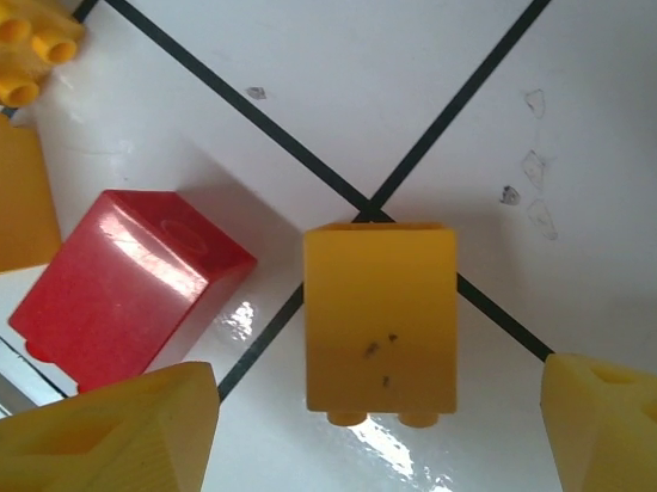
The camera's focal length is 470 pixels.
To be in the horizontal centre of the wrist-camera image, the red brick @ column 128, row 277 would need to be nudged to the right.
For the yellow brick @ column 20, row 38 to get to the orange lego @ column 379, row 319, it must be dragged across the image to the right.
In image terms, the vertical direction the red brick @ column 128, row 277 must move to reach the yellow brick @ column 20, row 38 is up.
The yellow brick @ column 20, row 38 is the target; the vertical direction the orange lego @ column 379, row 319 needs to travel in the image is up.
